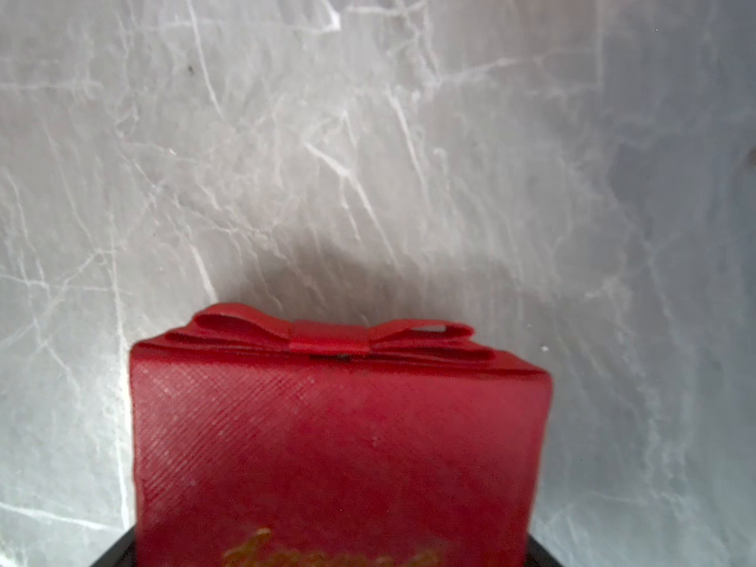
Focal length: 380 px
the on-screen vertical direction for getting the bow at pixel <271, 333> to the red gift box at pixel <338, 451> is down
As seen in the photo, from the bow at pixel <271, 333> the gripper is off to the right.
